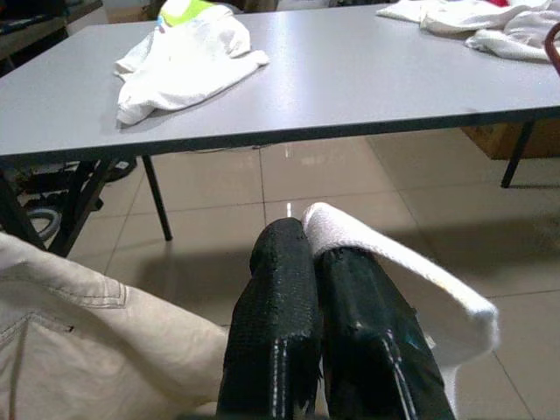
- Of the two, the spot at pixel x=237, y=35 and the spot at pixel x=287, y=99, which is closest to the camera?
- The spot at pixel x=287, y=99
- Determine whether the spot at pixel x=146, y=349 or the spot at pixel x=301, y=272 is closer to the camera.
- The spot at pixel x=301, y=272
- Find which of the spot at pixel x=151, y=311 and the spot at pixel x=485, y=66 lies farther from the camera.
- The spot at pixel x=485, y=66
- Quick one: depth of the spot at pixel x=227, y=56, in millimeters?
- 535 millimeters
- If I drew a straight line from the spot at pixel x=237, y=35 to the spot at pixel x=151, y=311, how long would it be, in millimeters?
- 447 millimeters
